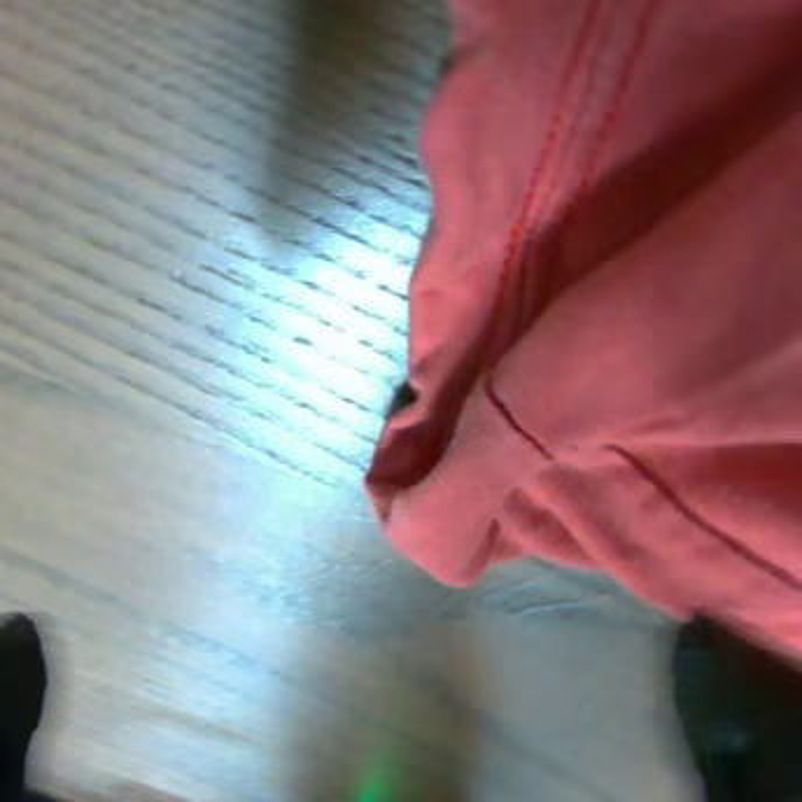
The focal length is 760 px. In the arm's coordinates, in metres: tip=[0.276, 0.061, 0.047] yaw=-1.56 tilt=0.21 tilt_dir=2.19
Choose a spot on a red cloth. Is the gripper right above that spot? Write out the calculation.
Red cloth: at (756, 413)
Where the gripper would land: (409, 397)
Gap right in the picture ≈ 0.054 m
Gap up in the picture ≈ 0.015 m, ignoring height (the point only appears below the landing spot because of the viewpoint)
Picture right, in the arm's axes = (cos(yaw), sin(yaw)) = (cos(-1.56), sin(-1.56)) = (0.011, -1.000)
Picture up, in the arm's axes = (-sin(yaw), cos(yaw)) = (1.000, 0.011)
Move = gap right × picture right + gap up × picture up = 0.054 × (0.011, -1.000) + 0.015 × (1.000, 0.011) = (0.016, -0.054) m
New position = tip + move = (0.276, 0.061) + (0.016, -0.054) = (0.292, 0.007) m
Length of the move = √(0.016² + (-0.054)²) = 0.056 m
Lined up (within 0.02 m)? 0.056 ≥ 0.02, so no
